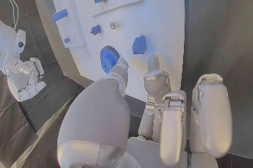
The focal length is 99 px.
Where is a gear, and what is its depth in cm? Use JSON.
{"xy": [108, 59], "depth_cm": 19.0}
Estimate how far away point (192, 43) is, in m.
0.108
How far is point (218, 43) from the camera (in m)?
0.089
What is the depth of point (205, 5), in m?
0.079
